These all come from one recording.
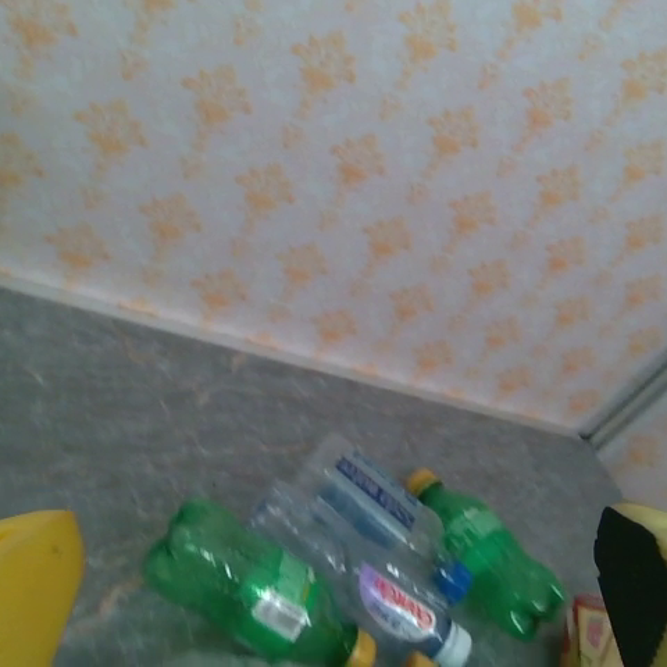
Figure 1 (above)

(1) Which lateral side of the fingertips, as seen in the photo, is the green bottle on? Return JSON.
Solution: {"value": "right"}
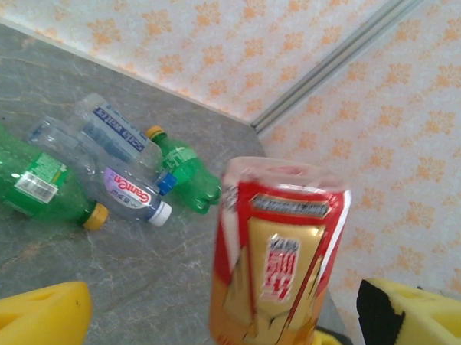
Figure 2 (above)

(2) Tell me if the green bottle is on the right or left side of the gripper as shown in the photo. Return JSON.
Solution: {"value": "left"}
